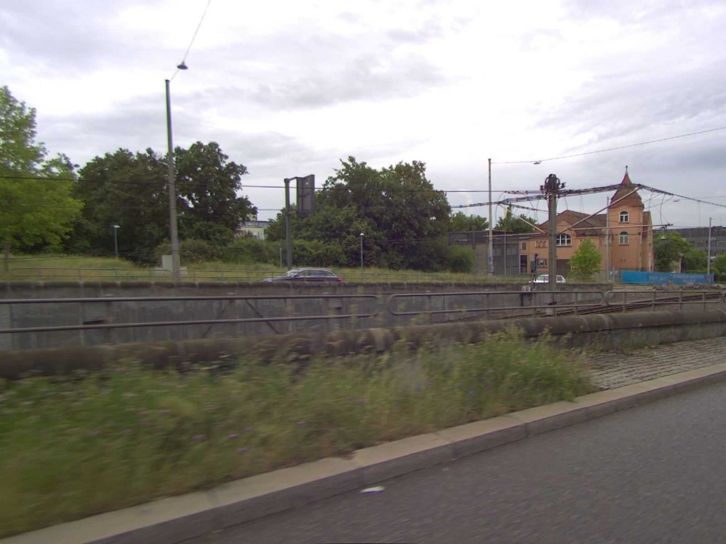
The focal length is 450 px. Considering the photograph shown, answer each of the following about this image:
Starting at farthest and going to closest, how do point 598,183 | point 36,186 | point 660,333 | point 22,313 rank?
point 36,186, point 598,183, point 22,313, point 660,333

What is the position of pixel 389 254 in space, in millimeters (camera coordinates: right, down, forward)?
(3194, -2049, 53540)

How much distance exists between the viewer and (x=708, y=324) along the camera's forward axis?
404 inches

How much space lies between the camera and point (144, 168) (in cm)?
4605

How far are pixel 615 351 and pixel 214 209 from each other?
45.4 metres

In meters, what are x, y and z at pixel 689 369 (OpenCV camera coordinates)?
(4.75, 1.36, 6.41)

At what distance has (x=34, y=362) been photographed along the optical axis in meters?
14.6

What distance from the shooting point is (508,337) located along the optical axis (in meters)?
5.53

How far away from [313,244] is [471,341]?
4321 cm

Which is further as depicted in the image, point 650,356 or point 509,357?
point 650,356

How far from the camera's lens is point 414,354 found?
5459mm

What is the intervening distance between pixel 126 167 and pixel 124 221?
5902mm

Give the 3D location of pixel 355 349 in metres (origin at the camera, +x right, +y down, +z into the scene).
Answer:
(-0.09, 0.88, 5.29)

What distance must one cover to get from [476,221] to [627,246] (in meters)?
27.7

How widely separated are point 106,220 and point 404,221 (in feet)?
107

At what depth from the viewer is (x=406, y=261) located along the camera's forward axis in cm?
5523

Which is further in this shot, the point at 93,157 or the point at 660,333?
the point at 93,157

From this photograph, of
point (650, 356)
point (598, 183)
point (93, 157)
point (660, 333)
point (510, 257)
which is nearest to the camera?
point (650, 356)

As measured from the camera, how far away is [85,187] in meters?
49.8

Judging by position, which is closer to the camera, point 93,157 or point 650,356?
point 650,356

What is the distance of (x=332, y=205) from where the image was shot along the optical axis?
5246cm

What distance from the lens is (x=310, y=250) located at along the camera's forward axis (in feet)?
153

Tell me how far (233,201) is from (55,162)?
2217 centimetres
